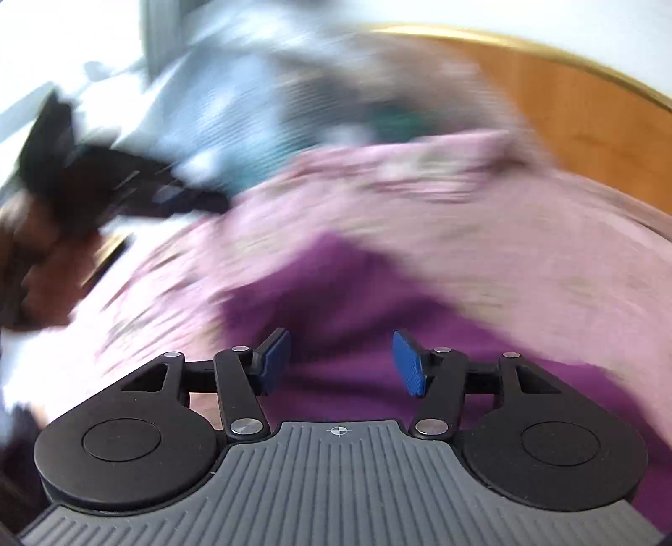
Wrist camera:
the spot at pixel x=441, y=390 compared to the spot at pixel x=490, y=290, nearer ... The spot at pixel x=441, y=390.
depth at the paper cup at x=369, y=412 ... Not in the image.
the spot at pixel x=167, y=462 z distance from camera ... 4.6 cm.
pink printed sheet (x, y) ... x=525, y=261
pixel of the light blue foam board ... Not in frame.
